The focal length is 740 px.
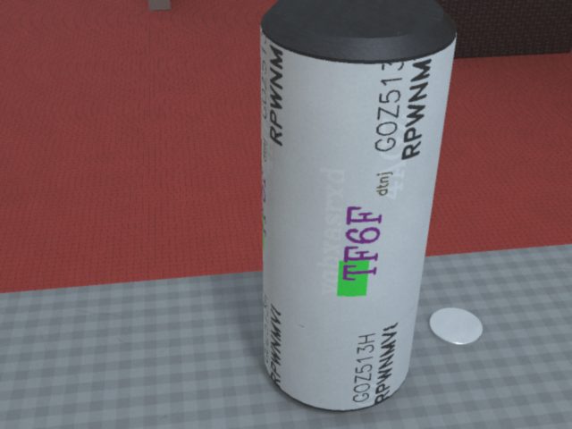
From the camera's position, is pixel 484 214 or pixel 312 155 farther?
pixel 484 214

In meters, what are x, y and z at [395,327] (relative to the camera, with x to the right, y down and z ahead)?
(0.035, 0.036, 0.235)

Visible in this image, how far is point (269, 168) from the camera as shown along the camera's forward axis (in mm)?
214

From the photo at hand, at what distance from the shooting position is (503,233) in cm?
145.6

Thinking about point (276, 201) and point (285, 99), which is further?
point (276, 201)

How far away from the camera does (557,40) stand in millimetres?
2208

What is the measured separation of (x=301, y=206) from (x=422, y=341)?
0.339 ft

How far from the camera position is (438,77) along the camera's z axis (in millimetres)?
191

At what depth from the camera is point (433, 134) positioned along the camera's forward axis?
201mm

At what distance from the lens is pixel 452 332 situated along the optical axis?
28.5 cm

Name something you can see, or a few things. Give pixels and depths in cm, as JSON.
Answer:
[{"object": "can", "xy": [348, 189], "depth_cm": 20.0}]

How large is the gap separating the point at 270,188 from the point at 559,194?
1484 millimetres

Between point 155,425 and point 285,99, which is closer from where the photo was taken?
point 285,99

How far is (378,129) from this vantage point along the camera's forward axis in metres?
0.19

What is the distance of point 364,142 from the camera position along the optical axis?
0.628ft

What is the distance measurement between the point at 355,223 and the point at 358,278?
2.0 centimetres

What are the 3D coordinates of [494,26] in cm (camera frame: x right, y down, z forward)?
(60.9, -54.9, 215.2)

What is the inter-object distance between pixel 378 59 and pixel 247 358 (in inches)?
5.43
